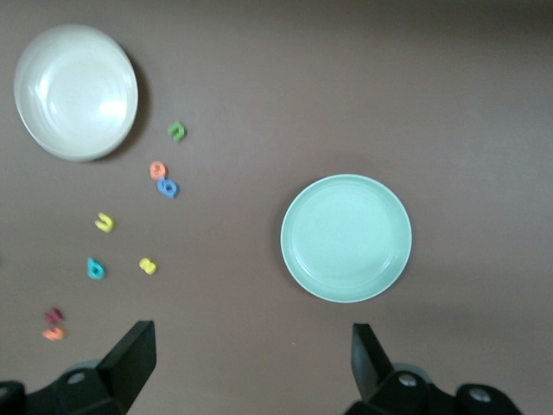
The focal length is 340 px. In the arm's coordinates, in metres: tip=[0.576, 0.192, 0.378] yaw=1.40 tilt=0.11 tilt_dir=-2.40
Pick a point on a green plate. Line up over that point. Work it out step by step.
Green plate: pixel (346, 238)
Where the gripper would land: (289, 235)
Offset right in the picture ≈ 0.088 m
Offset up in the picture ≈ -0.006 m
Picture right, in the arm's axes = (cos(yaw), sin(yaw)) = (cos(1.40), sin(1.40)) = (0.170, 0.985)
Picture up, in the arm's axes = (-sin(yaw), cos(yaw)) = (-0.985, 0.170)
Move = offset right × picture right + offset up × picture up = 0.088 × (0.170, 0.985) + (-0.006) × (-0.985, 0.170) = (0.021, 0.086) m
Goal = tip + move = (0.576, 0.192) + (0.021, 0.086) = (0.597, 0.278) m
Distance to move = √(0.021² + 0.086²) = 0.089 m
Lined up already (within 0.02 m)? 0.089 ≥ 0.02, so no
